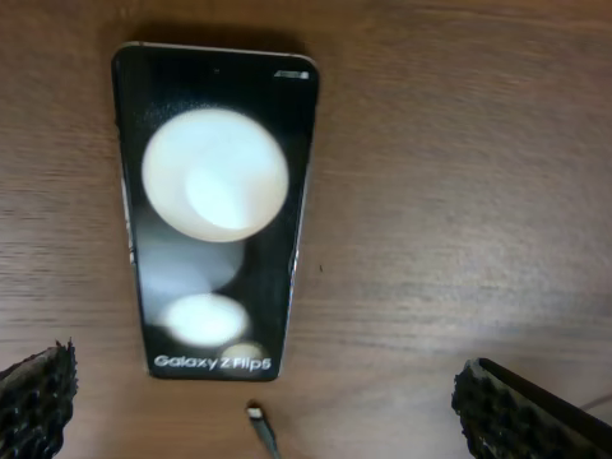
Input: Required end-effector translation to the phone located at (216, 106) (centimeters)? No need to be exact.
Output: left: 2, up: 5, forward: 8
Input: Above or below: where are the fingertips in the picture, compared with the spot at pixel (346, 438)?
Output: above
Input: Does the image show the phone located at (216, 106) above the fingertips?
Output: yes
